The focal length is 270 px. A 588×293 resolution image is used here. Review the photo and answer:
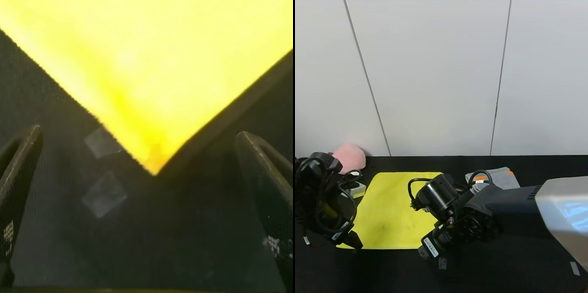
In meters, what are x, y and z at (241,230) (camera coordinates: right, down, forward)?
(0.057, 0.052, 0.168)

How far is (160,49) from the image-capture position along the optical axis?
140 millimetres

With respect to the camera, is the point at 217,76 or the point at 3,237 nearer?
the point at 3,237

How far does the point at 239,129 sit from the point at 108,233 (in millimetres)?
100

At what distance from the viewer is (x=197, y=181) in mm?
161

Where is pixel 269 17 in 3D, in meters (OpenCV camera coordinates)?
(0.061, -0.064, 0.140)

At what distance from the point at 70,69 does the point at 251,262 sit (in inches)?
6.29

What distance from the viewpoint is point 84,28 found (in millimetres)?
135

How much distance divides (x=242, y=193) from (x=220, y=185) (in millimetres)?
14

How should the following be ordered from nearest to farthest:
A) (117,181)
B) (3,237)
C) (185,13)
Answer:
1. (3,237)
2. (185,13)
3. (117,181)

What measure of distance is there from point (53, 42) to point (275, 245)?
136 mm

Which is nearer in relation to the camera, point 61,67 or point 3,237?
point 3,237

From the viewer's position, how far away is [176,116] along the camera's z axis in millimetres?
148

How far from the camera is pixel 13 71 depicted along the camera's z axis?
0.143 meters

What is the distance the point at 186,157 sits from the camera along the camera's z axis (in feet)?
0.506

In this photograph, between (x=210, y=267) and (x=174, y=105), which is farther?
(x=210, y=267)

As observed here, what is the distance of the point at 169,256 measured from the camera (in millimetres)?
170

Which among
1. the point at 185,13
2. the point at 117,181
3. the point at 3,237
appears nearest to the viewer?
the point at 3,237

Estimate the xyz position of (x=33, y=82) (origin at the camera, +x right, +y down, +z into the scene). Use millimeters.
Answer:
(-64, -37, 145)

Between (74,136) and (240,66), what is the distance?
9.8 centimetres

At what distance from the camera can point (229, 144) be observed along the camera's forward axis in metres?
0.156

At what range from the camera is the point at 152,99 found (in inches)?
5.71

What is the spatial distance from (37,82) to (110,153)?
5.9cm
